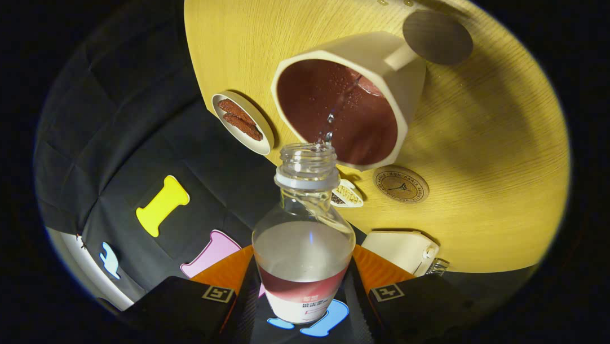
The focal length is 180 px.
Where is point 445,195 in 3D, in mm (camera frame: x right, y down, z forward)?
(217, 43, 224)

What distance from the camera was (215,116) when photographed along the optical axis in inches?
29.51

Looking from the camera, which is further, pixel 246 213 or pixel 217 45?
pixel 246 213

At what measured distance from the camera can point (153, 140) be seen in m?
0.674

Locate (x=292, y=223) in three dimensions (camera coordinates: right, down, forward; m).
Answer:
(-0.006, 0.032, 0.095)

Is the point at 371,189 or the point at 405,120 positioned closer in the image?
the point at 405,120

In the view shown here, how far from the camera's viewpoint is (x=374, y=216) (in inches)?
18.57

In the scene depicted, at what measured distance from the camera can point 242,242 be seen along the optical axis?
610mm

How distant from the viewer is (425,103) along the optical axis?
149 mm

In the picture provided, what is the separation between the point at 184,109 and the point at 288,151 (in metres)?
0.960

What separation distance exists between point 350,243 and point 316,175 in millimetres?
54

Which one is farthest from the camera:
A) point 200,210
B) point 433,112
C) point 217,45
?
point 200,210

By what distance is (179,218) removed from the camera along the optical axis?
597 millimetres

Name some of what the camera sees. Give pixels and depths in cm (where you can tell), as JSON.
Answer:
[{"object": "round coaster", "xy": [401, 184], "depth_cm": 27.3}, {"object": "cup", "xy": [353, 100], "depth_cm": 15.3}, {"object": "clear plastic bottle", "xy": [303, 242]}]

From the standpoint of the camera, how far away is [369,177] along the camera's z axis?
32.6 centimetres

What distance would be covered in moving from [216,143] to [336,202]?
0.570 metres

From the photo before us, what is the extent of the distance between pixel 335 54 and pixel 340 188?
1.129ft

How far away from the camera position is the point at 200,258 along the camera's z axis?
563mm
